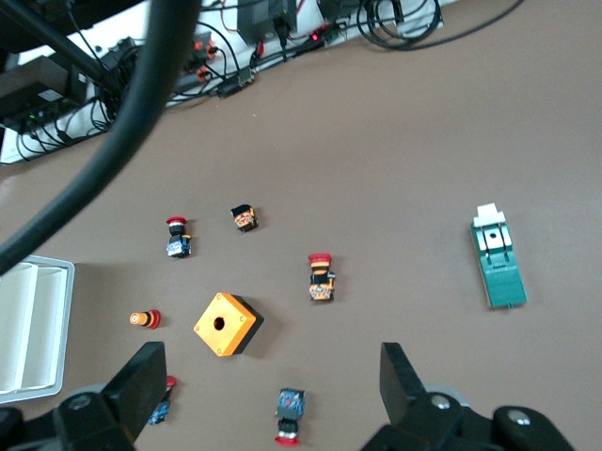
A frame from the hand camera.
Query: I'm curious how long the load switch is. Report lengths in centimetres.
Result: About 14.0cm.
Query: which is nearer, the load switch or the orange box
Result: The load switch.
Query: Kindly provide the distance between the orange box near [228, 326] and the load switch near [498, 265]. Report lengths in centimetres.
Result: About 41.1cm.
